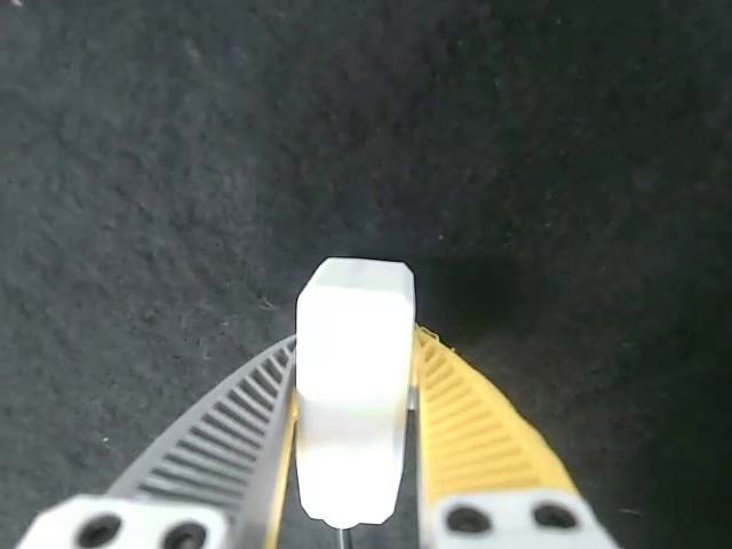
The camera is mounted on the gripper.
The camera is separated from point (184, 126) by 12.1cm.
As the crow flies, point (184, 126) to point (221, 476) is 7.8cm.
Depth comparison of point (546, 414) and point (507, 501): the farther is point (546, 414).
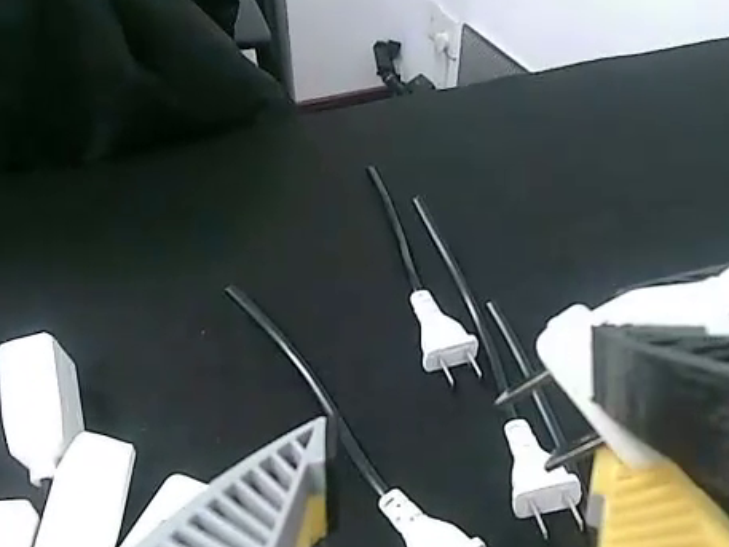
The camera is separated from point (61, 91) by 40.4cm.
As the crow flies, point (72, 431) to point (126, 426) is 2.2cm.
Depth comparison of point (562, 200) and point (359, 544): the farther is point (562, 200).
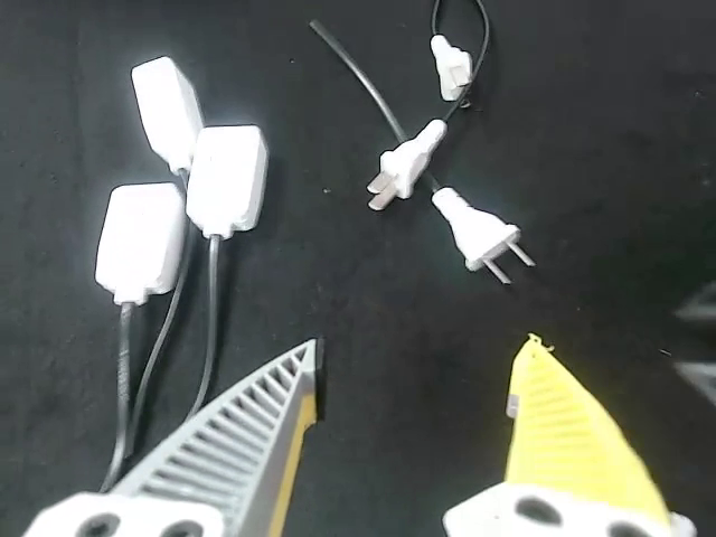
The camera is separated from point (20, 103) by 28.4cm.
As the crow flies, point (600, 339) to point (537, 114) is 11.1cm.
Depth comparison of point (105, 93) and point (407, 505): the farther is point (105, 93).
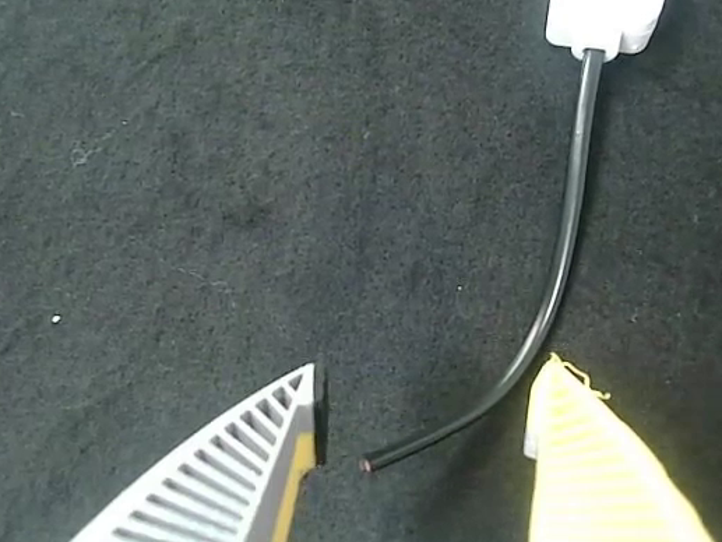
The camera is separated from point (196, 485) by 9.3cm.
As the crow flies, point (534, 236) to point (698, 467) is 6.5cm.
Depth comparison of point (562, 403) and point (310, 148): the farther is point (310, 148).
